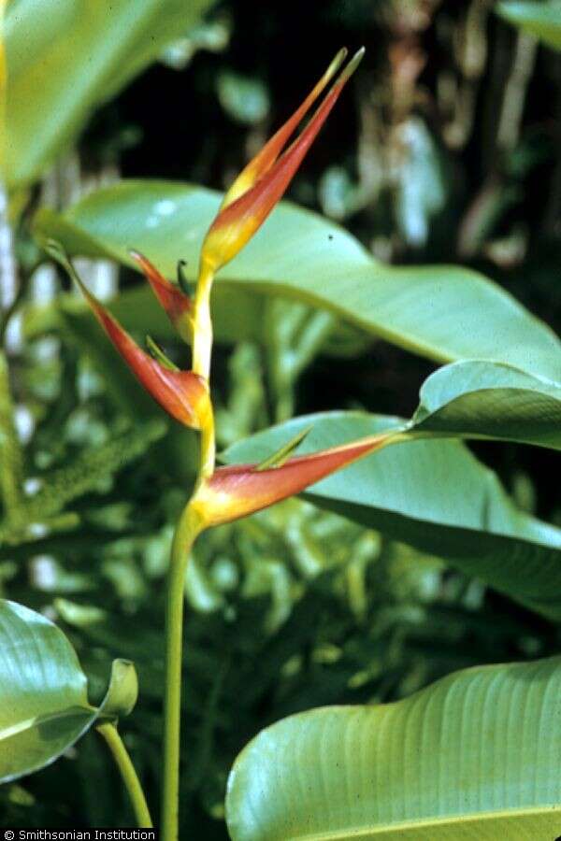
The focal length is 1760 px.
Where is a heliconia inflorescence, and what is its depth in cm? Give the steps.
Pixel: (197, 329)
Edge pixels: (212, 523), (343, 49)
Size in pixels = √((343 - 212)² + (523 - 49)²) = 492 px
Physical size ≈ 27.6 cm
Depth = focal length · physical size / size in pixels = 1760 · 27.6 / 492 = 98.7 cm
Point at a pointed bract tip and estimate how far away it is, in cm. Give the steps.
Pixel: (166, 295)
Edge pixels: (136, 249), (190, 340)
Size in pixels = √((190 - 136)² + (340 - 249)²) = 106 px
Physical size ≈ 6.1 cm
Depth = focal length · physical size / size in pixels = 1760 · 6.1 / 106 = 101.3 cm
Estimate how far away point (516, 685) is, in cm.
107.6
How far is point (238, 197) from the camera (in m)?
0.994
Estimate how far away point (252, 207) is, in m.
0.991
